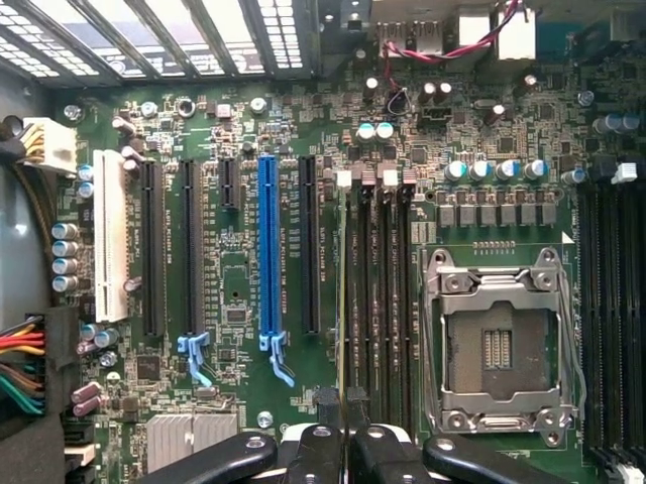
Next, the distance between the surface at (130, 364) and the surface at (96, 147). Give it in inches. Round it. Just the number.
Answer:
5
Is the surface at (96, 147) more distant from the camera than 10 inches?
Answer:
Nope.
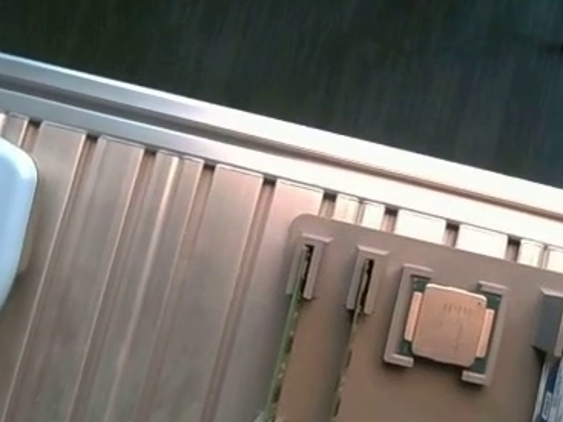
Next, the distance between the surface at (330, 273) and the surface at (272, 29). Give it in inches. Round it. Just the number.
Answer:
39
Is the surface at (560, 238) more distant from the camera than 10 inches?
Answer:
Yep.
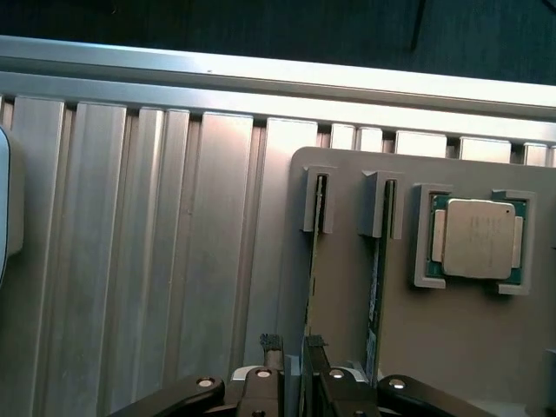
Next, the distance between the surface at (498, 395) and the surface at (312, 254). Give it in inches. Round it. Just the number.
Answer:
6
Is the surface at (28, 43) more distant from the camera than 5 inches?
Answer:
Yep.
